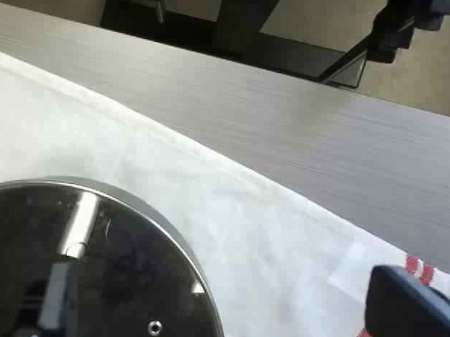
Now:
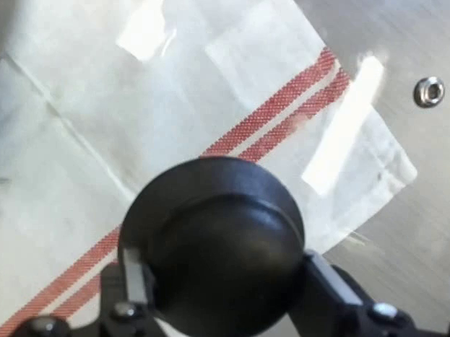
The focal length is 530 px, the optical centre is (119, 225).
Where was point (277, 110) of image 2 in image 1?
hidden
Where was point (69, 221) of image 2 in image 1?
out of view
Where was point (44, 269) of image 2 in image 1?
out of view
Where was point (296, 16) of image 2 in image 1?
[379, 243]
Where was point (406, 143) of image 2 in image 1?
out of view
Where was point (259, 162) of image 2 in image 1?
hidden
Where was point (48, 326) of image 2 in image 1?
on the gripper
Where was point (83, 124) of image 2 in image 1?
out of view
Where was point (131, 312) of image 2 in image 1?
on the gripper
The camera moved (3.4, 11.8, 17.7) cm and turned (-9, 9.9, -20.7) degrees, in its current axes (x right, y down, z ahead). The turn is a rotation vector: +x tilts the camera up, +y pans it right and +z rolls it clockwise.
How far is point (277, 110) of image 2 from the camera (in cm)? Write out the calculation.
In image 1: hidden, so can't triangulate
Estimated depth ≈ 29.8 cm
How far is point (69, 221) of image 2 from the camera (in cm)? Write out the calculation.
In image 1: out of view, so can't triangulate
Estimated depth ≈ 32.2 cm
